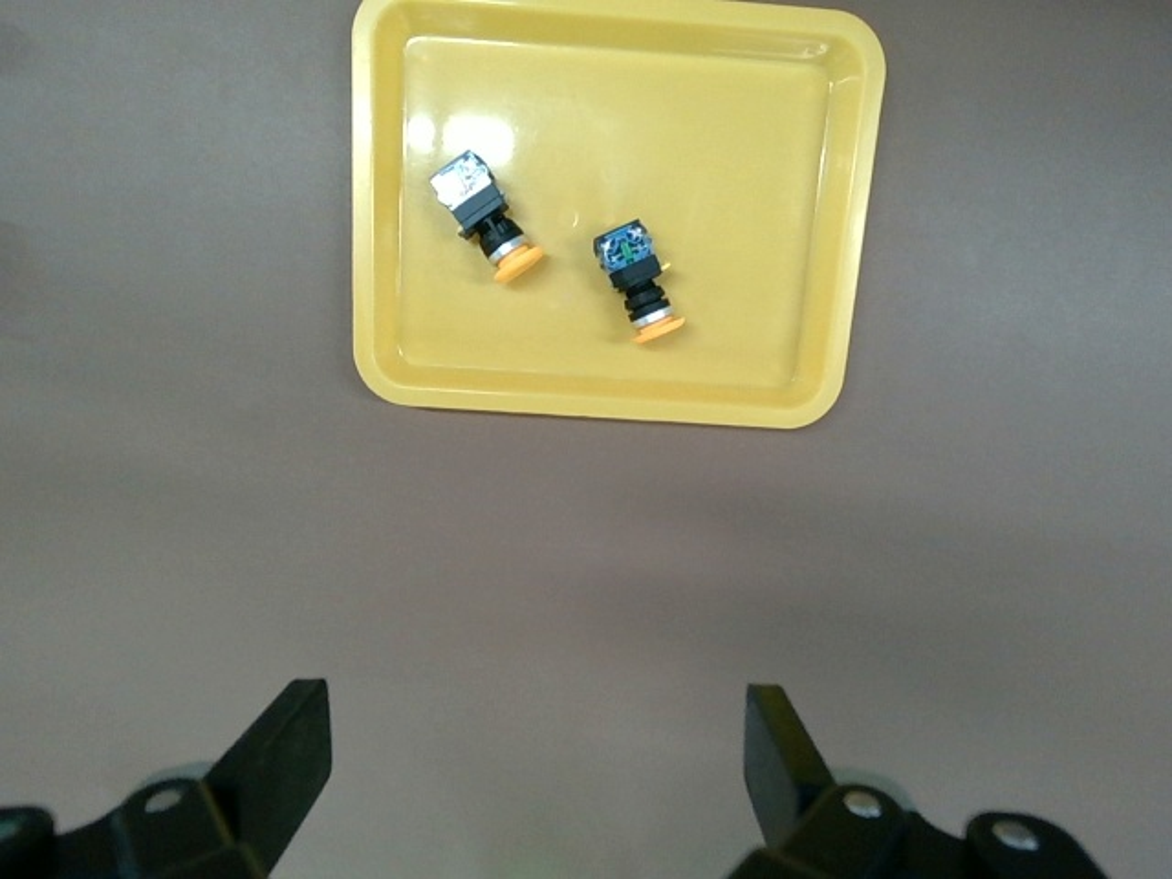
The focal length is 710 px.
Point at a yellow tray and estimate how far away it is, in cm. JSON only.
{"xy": [709, 119], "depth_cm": 47.6}
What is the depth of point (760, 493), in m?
0.528
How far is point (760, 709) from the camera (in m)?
0.135
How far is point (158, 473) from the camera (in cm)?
51.5
